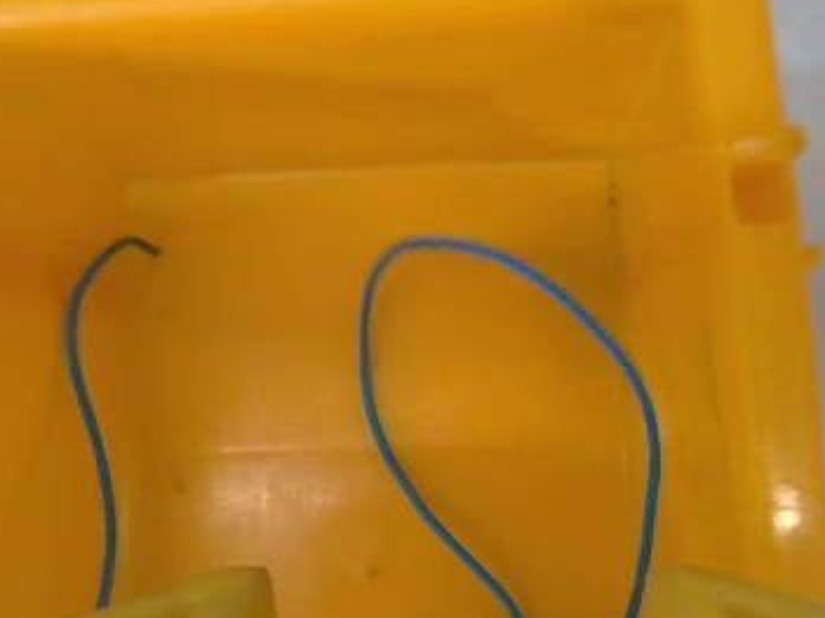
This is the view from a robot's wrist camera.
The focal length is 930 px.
Would you say the yellow bin seen at (x=292, y=90) is left or right of the gripper?
Left!
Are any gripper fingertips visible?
Yes, two at the bottom.
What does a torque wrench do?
It tightens a fastener to a chosen torque.
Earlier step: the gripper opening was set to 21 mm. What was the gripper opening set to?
The gripper opening was set to 21 mm.
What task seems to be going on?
Probably picking up or placing a blue cable.
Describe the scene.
A thin blue cable or cord lies in a yellow-orange plastic bin, curving in a big loop on the right with a loose end on the left. Two yellowish gripper fingertips show at the bottom edge. A pale grey surface is visible outside the bin at the top right.
The yellow bin seen at (x=292, y=90) — how far ahead of the fingertips along the approach axis? No need to be exact.
About 7 cm along the axis.
